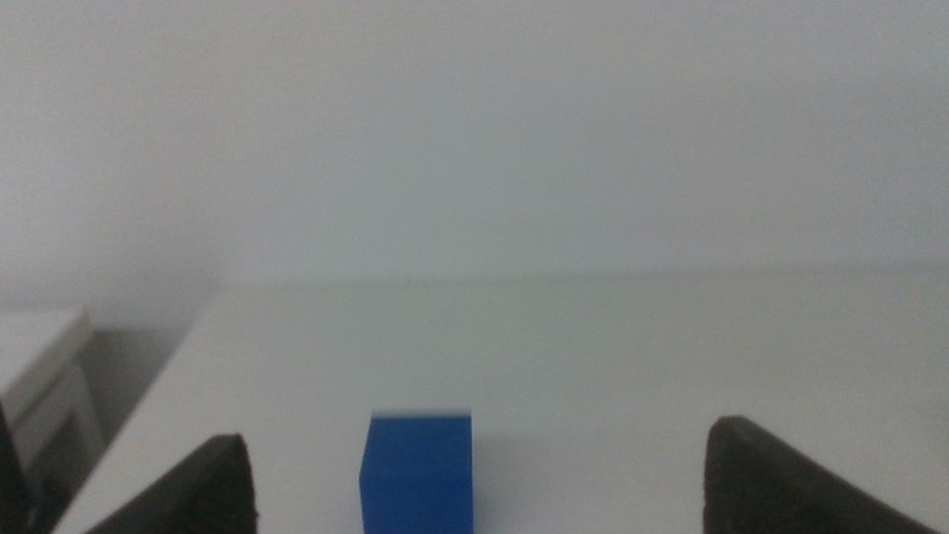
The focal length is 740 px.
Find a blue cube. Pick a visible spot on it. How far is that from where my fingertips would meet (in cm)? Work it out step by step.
Where the fingertips would meet: at (486, 482), depth ≈ 11.9 cm
Blue cube: at (418, 485), depth ≈ 32.0 cm
Forward = object depth − fingertip depth = 32.0 − 11.9 = 20.1 cm
Right of the fingertips ≈ -2.2 cm
Down from the fingertips ≈ 5.3 cm
Straight-line distance = √(forward² + right² + down²) = √(20.1² + (-2.2)² + 5.3²) = 20.9 cm
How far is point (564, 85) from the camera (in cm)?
58.2
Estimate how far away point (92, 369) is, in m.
0.672
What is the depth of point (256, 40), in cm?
56.1
